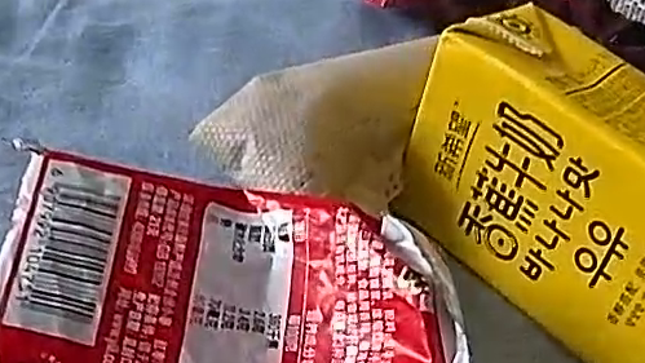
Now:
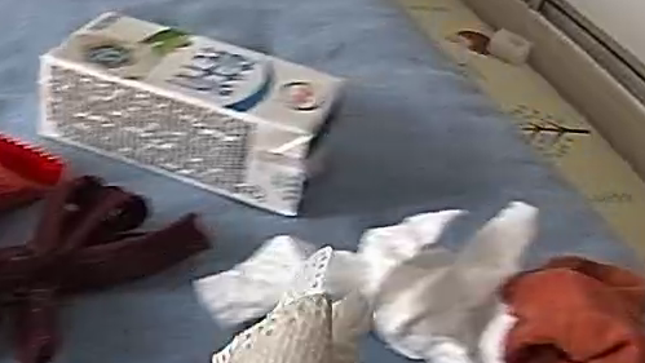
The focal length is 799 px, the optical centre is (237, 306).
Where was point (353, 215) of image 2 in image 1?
out of view
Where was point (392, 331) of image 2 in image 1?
out of view
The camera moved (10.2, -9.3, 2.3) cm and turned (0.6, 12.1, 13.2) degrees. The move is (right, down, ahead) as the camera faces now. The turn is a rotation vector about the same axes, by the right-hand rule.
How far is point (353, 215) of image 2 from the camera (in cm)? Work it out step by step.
In image 1: out of view, so can't triangulate
Estimated depth: about 30.9 cm
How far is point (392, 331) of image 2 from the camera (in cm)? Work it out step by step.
In image 1: out of view, so can't triangulate
Estimated depth: about 23.8 cm
